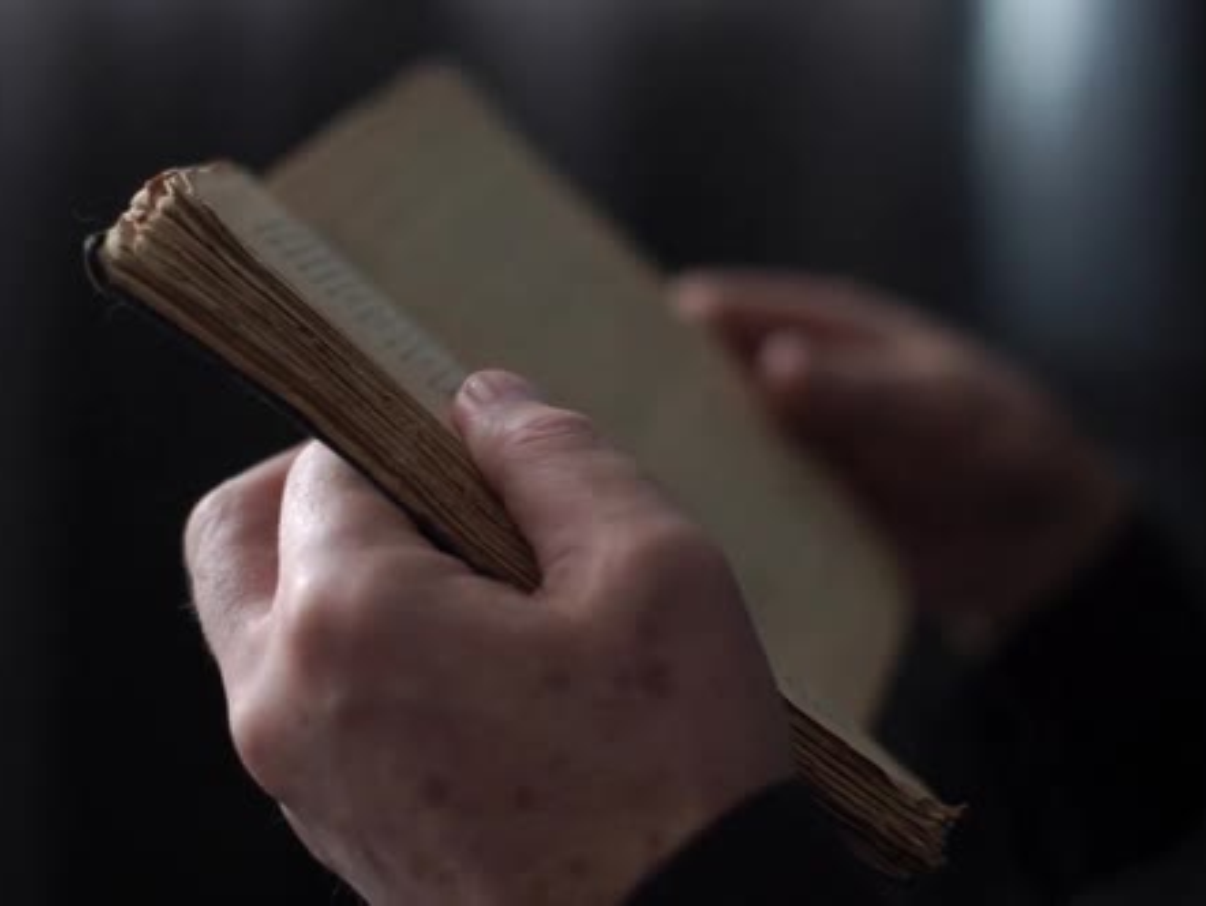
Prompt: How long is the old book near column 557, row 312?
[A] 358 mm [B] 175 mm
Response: B

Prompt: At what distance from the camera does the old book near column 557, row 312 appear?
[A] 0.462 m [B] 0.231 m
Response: A

